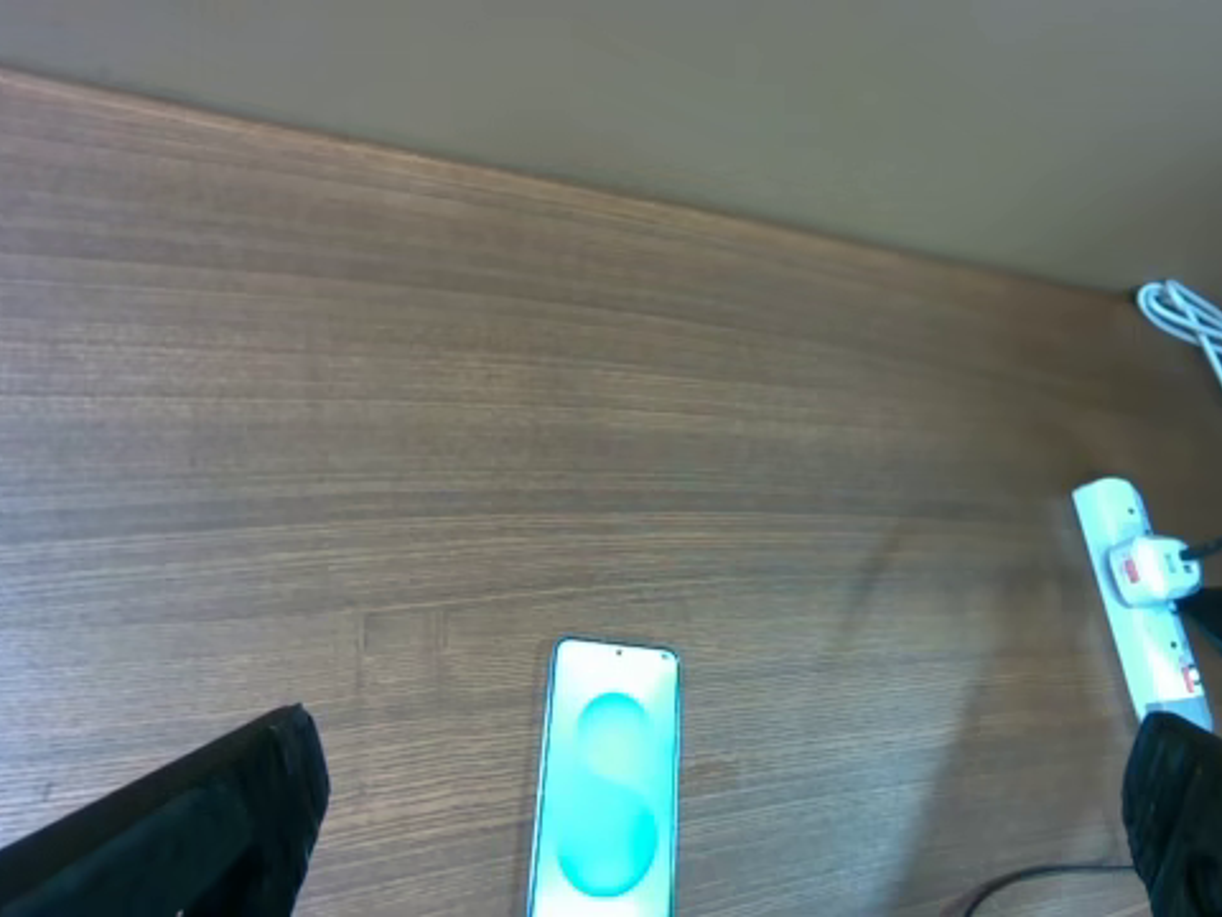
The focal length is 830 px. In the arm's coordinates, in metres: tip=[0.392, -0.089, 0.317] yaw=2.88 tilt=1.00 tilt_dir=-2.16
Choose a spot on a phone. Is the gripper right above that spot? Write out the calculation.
Phone: at (609, 780)
Where the gripper would land: (393, 839)
Error right in the image ≈ 0.095 m
Error up in the image ≈ 0.029 m
Image right, in the arm's axes = (cos(yaw), sin(yaw)) = (cos(2.88), sin(2.88)) = (-0.966, 0.259)
Image up, in the arm's axes = (-sin(yaw), cos(yaw)) = (-0.259, -0.966)
Move = error right * image right + error up * image up = 0.095 * (-0.966, 0.259) + 0.029 * (-0.259, -0.966) = (-0.099, -0.003) m
Target = tip + move = (0.392, -0.089) + (-0.099, -0.003) = (0.293, -0.092) m
Distance to move = sqrt((-0.099)^2 + (-0.003)^2) = 0.099 m
Lined up (within 0.02 m)? 0.099 >= 0.02, so no
